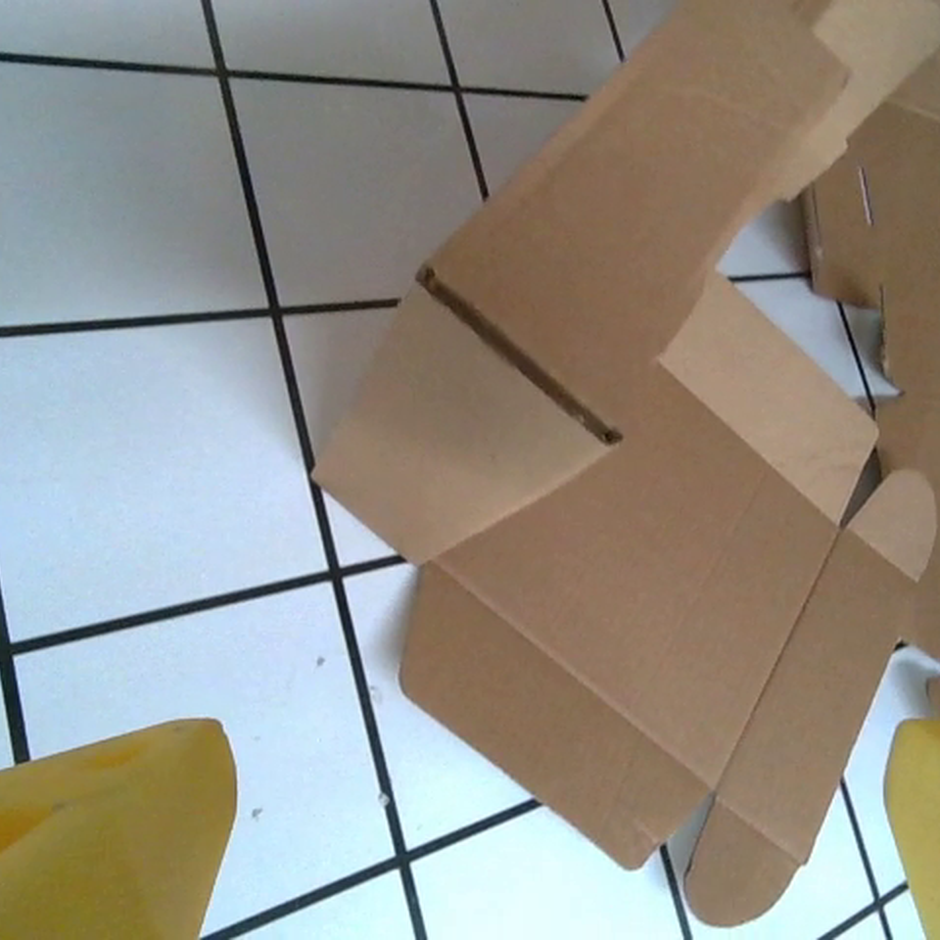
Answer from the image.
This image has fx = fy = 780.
[request] by how far is the cardboard at (570, 304) above or below the gripper axis in the wrist cam image
[reply] The cardboard at (570, 304) is 1.3 inches up.
[request] Is the cardboard at (570, 304) still farther away than 2 inches along the line the tool tip is pointing? Write 1 for yes and 0 for no.
[reply] 1
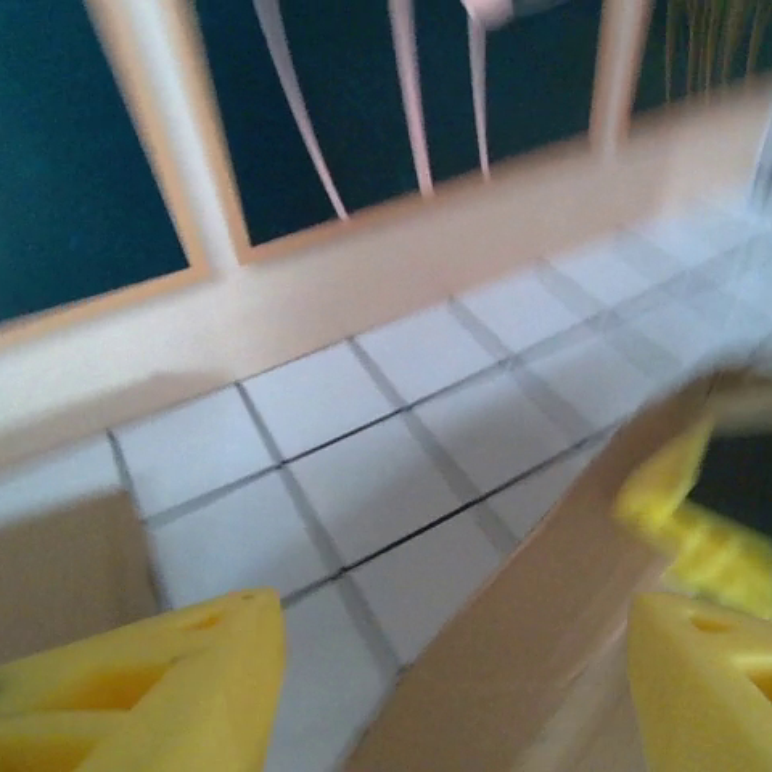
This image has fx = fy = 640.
[request] by how far is the cardboard at (520, 687) above or below the gripper axis in the wrist cam image
[reply] The cardboard at (520, 687) is 3.3 inches down.
[request] Is the cardboard at (520, 687) still farther away than 3 inches along the line the tool tip is pointing? Write 1 for yes and 0 for no.
[reply] 0
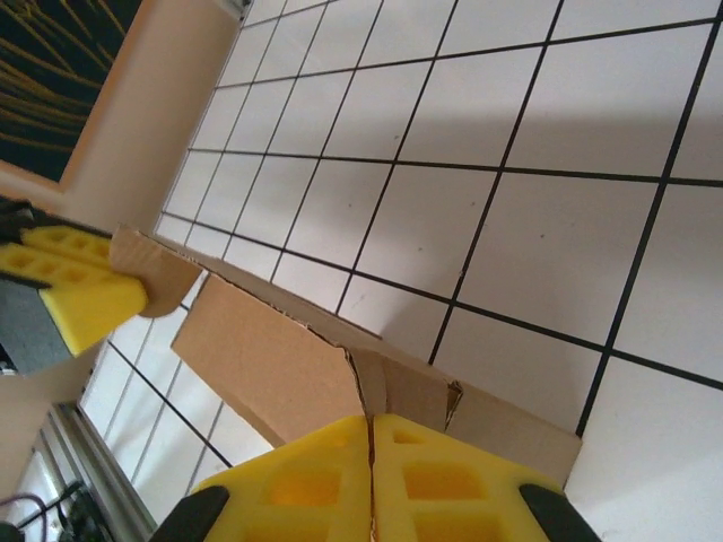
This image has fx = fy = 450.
[request] Is the cardboard at (297, 369) still farther away than 1 inch along the line the tool tip is pointing? Write 1 for yes and 0 for no.
[reply] 1
